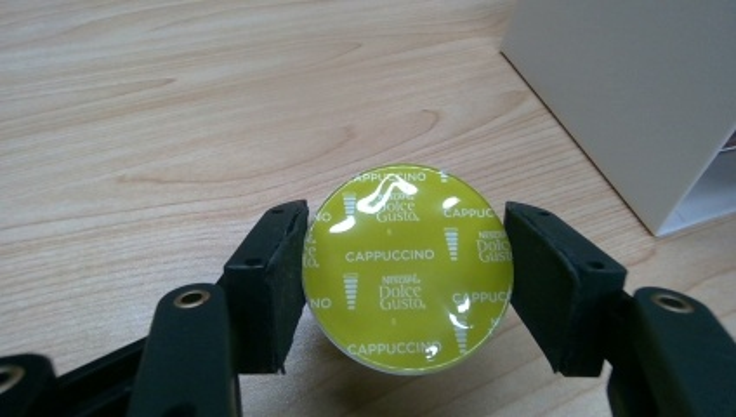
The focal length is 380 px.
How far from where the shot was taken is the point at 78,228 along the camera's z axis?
138mm

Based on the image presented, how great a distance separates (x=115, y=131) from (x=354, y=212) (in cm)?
13.5

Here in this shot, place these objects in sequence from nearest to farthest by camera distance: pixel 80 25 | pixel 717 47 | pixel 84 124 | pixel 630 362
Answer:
pixel 630 362 → pixel 717 47 → pixel 84 124 → pixel 80 25

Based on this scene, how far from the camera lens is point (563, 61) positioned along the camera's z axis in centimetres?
16.7

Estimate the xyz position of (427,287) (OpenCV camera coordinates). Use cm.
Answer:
(1.4, 1.8, 8.6)

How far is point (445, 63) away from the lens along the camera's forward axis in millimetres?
201

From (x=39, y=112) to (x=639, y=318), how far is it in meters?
0.229

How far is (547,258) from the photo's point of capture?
3.01 inches

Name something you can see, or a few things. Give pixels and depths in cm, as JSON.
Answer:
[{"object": "capsule", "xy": [408, 270], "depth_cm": 8.7}, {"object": "white box", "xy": [625, 96], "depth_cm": 14.3}]

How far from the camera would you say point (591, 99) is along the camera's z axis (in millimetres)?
158

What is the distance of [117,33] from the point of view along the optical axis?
0.665 ft

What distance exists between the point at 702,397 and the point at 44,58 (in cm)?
26.8

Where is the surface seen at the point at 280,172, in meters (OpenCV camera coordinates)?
(-0.036, -0.015, 0.156)

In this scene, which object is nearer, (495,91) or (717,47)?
(717,47)

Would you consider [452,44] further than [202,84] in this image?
Yes

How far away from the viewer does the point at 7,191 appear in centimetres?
14.5

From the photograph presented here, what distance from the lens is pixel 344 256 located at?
0.291 feet

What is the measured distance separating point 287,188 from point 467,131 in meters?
0.086
